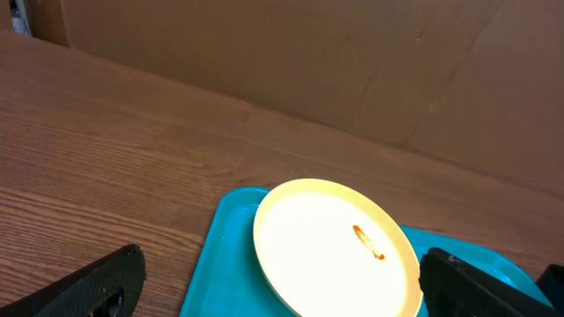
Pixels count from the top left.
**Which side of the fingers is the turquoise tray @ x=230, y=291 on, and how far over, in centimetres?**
About 4.6 centimetres left, I think.

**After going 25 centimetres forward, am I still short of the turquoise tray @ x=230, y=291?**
Nope

